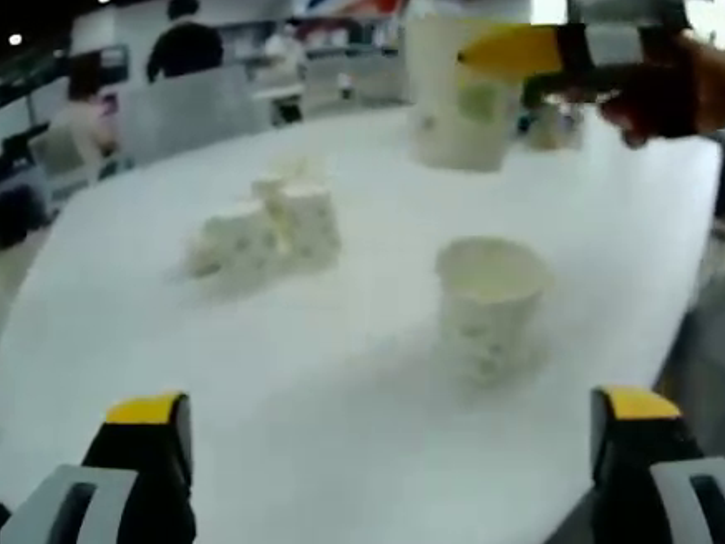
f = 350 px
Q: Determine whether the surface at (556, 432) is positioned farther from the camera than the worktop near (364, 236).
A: no
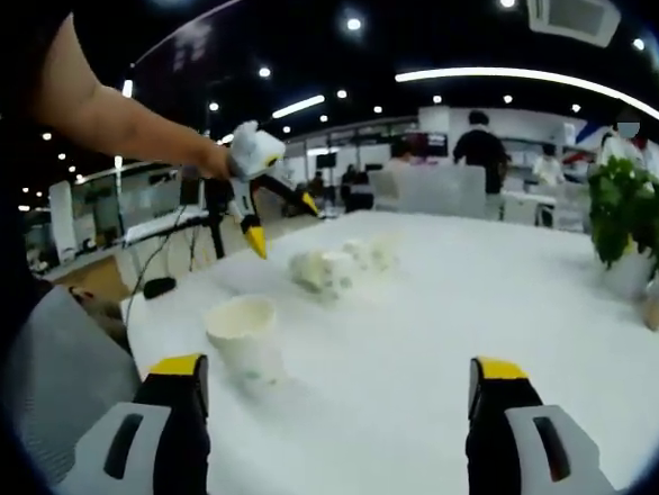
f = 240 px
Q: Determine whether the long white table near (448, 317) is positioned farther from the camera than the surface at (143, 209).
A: no
